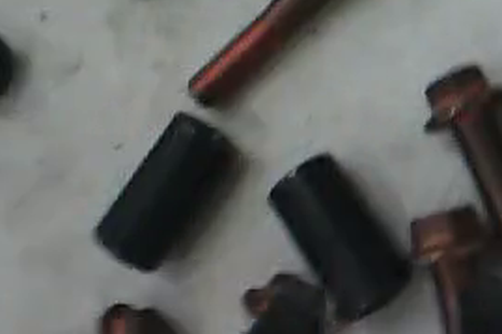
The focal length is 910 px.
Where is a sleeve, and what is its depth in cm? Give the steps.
Pixel: (336, 232)
Endpoints: (298, 164), (383, 307)
Size in the image = sqrt((383 - 298)**2 + (307 - 164)**2) = 166 px
Physical size ~ 3.7 cm
Distance = focal length * physical size / size in the image = 910 * 3.7 / 166 = 20.3 cm
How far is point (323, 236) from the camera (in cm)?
20.2
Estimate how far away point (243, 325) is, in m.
0.216
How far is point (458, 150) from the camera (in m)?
0.210
